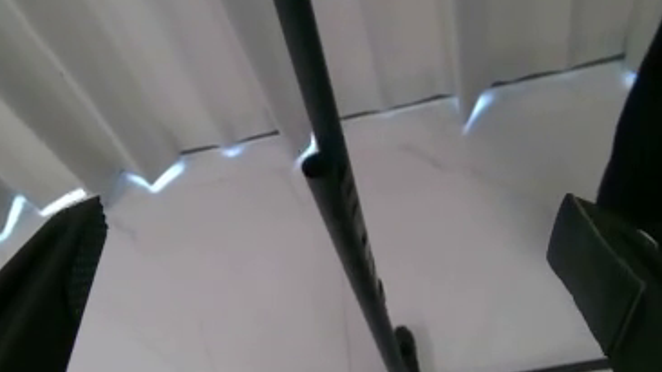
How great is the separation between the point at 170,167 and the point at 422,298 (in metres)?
0.74

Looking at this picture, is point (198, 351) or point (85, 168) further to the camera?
point (85, 168)

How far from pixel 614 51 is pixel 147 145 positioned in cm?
111.5

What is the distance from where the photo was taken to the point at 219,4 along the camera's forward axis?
44.47 inches

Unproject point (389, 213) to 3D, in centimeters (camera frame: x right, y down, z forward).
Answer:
(12.8, 6.5, 130.9)

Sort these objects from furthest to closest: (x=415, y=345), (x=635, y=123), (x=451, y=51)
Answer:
(x=451, y=51)
(x=415, y=345)
(x=635, y=123)

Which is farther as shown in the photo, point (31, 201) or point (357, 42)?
point (31, 201)

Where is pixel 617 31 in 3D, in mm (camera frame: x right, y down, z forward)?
(628, -337, 1368)

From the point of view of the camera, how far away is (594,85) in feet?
4.59

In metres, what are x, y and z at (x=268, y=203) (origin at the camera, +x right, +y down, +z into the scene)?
(-0.150, 0.044, 1.390)

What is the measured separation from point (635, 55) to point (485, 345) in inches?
29.31

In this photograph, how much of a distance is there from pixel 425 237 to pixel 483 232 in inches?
4.63

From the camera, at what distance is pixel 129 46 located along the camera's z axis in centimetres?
121.0

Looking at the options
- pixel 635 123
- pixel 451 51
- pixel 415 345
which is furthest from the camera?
pixel 451 51

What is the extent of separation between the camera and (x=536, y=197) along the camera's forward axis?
126.4 centimetres

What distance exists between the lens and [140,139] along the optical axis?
1.40m

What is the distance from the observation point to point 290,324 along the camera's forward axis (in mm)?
1192

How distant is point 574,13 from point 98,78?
3.359 feet

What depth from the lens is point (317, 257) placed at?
1.28 meters

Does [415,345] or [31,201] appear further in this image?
[31,201]

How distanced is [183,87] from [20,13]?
14.57 inches

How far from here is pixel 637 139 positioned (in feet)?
2.09

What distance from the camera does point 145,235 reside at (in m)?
1.40
